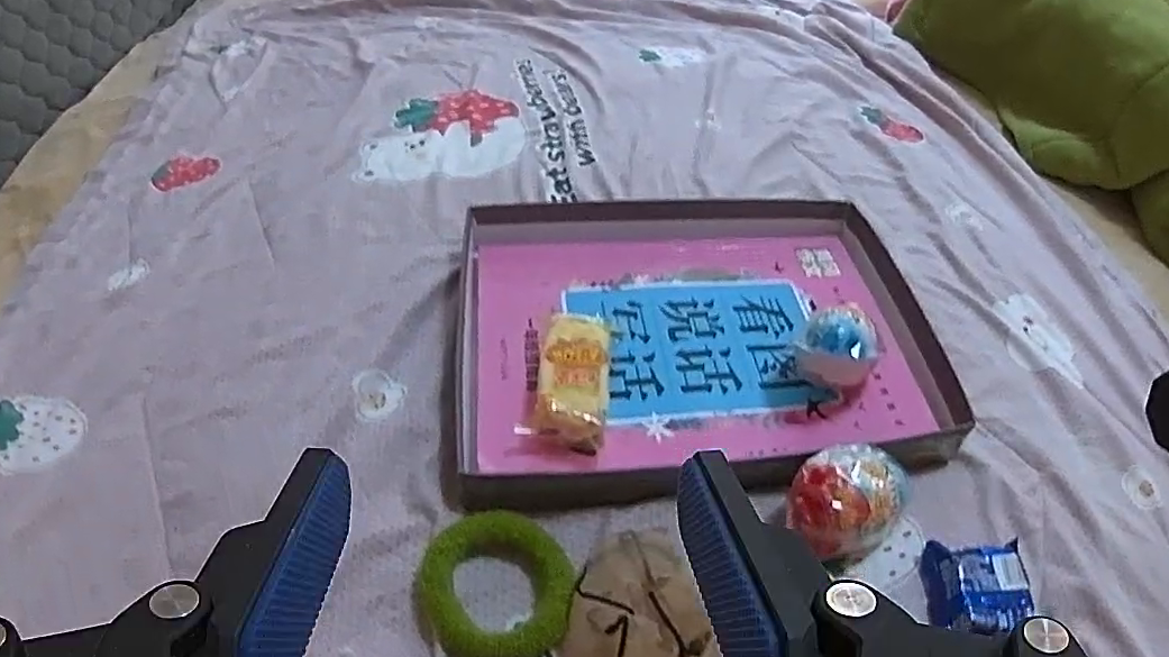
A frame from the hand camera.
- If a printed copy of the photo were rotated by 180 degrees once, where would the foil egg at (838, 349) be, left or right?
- left
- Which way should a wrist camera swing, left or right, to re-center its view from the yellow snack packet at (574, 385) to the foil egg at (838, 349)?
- right
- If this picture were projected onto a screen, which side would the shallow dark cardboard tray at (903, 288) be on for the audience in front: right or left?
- right
